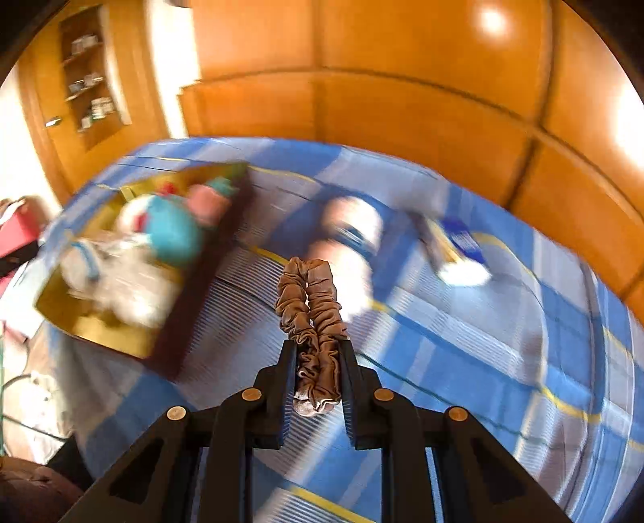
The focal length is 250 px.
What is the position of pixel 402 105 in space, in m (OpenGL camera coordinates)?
(0.137, 0.280, -0.306)

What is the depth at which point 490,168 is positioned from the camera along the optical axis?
294 mm

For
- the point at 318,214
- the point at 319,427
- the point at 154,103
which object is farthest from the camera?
the point at 154,103

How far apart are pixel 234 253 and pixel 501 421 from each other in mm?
303

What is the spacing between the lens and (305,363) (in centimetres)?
10.9

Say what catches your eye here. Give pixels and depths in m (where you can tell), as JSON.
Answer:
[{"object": "gold tray", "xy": [101, 330]}, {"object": "pink rolled towel", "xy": [350, 229], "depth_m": 0.222}, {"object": "blue plaid bed", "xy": [463, 362], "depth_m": 0.174}, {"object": "beige satin scrunchie", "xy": [310, 298], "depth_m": 0.127}, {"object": "blue tissue pack", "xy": [463, 250], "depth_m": 0.215}]

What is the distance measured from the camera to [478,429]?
5.5cm

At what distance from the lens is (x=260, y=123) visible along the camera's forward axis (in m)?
0.474

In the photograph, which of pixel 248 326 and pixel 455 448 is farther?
pixel 248 326

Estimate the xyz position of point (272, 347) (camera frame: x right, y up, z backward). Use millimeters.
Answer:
(-35, -53, -189)

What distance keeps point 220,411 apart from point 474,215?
33.3 cm

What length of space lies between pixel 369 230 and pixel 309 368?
167 mm

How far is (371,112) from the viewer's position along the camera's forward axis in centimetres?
34.3

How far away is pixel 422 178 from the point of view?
0.332m

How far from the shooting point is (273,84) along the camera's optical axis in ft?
1.253

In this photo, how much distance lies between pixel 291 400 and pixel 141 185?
434 millimetres

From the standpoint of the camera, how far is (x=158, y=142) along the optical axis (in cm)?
61.2

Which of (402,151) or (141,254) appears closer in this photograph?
(141,254)
